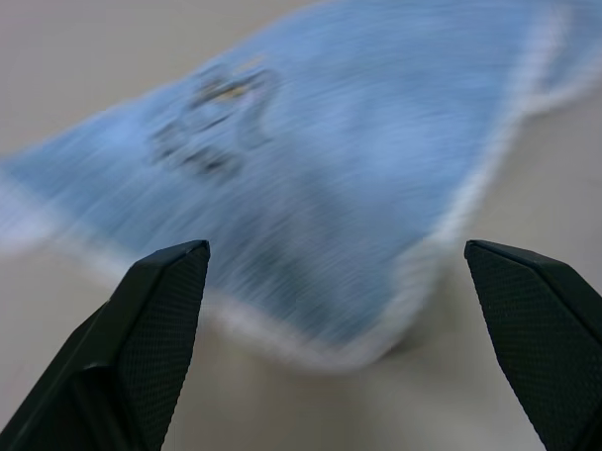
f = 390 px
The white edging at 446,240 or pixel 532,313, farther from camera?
It's the white edging at 446,240.
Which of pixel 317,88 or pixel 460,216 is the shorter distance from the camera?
It looks like pixel 460,216 is nearer.
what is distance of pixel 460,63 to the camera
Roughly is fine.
The camera is 0.16 metres from pixel 460,63.
